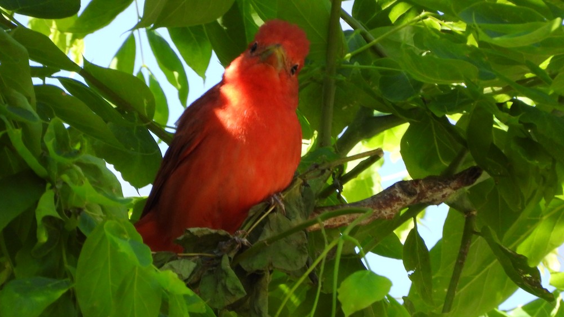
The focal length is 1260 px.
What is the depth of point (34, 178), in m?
0.626
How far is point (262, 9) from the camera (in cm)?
89.5
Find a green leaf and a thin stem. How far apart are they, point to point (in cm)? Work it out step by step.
Green leaf: pixel (117, 290), depth ≈ 58.3 cm
Thin stem: pixel (298, 228), depth ≈ 70.4 cm
Gap in the image plane ≈ 9.6 cm
Depth gap = 70.4 − 58.3 = 12.1 cm
Total distance = √(gap in the image plane² + depth gap²) = √(9.6² + 12.1²) = 15.4 cm
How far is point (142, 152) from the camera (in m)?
0.902
